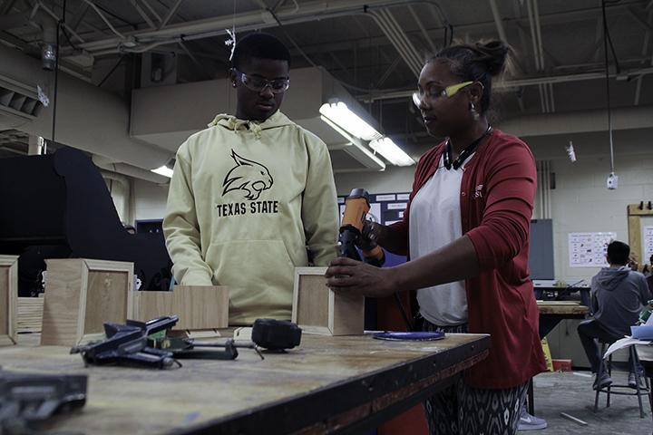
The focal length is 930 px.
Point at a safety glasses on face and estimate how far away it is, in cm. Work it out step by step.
Position in the image: (437, 92)
Opposite edges: (413, 98), (473, 82)
Size in pixels = sqrt((473 - 413)^2 + (98 - 82)^2) = 62 px
True size: about 16.1 cm
Depth = focal length * true size / size in pixels = 930 * 16.1 / 62 = 241.5 cm
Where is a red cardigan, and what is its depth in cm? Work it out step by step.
Position in the image: (496, 256)
Opposite edges: (483, 140), (511, 387)
Size in pixels = sqrt((511 - 483)^2 + (387 - 140)^2) = 249 px
True size: about 59.6 cm
Depth = focal length * true size / size in pixels = 930 * 59.6 / 249 = 222.6 cm
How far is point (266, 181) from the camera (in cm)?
236.0
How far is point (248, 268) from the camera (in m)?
2.290
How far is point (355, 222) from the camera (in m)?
2.347
